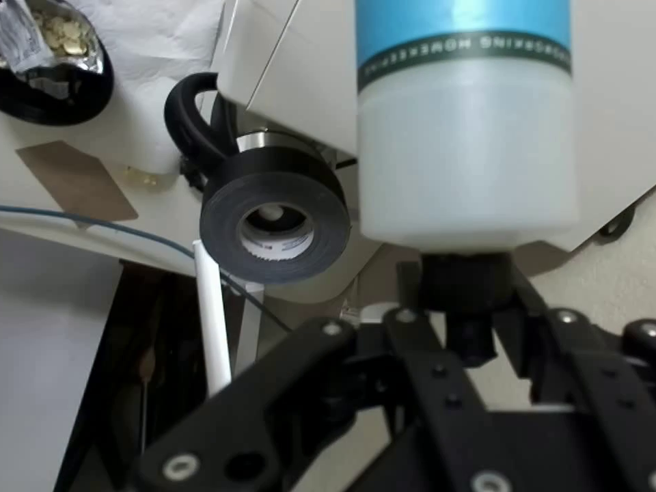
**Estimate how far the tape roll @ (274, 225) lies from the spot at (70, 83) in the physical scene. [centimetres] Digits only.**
33.1

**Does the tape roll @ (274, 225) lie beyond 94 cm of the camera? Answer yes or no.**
No

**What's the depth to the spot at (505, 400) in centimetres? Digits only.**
53.1

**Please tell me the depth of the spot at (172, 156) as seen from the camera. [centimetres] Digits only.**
77.0

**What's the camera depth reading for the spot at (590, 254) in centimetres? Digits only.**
48.0

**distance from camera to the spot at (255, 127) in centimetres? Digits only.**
59.0

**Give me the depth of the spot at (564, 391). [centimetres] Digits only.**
11.3

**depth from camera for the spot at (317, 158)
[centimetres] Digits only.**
51.3

